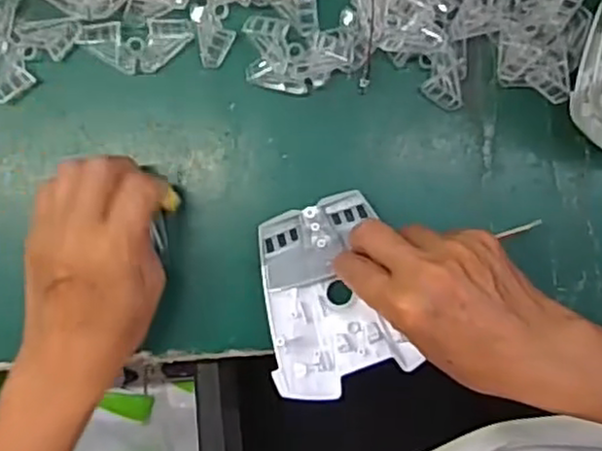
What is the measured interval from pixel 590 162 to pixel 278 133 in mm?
196

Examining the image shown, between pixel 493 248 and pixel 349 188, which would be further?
pixel 349 188

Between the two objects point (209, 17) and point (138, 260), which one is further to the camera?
point (209, 17)

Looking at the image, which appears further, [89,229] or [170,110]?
[170,110]

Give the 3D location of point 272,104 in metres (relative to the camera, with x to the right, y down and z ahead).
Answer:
(-0.017, -0.075, 0.438)

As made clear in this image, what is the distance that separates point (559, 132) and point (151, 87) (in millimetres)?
256

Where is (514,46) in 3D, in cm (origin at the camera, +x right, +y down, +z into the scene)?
(12.9, -10.8, 41.8)

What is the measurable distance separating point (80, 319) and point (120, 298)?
0.076ft

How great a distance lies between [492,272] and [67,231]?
0.735 feet

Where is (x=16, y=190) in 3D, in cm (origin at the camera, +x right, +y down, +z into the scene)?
(-17.7, -2.2, 44.6)

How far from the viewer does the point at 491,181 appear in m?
0.434

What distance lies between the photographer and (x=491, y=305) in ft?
1.143

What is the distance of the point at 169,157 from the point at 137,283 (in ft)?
0.293

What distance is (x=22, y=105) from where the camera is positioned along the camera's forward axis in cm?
44.3

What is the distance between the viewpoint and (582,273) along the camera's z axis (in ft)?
1.413

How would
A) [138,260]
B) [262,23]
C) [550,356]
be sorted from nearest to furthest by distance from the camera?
[550,356]
[138,260]
[262,23]

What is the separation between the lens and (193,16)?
1.428 ft

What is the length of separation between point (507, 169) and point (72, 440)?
29.8cm

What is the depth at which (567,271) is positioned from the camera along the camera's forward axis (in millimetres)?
430

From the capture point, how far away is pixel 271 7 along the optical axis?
43.2cm

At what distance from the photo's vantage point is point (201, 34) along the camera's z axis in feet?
1.432

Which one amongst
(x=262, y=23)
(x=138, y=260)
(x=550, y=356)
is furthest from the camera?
(x=262, y=23)

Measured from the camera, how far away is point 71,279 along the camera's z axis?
37.8 cm
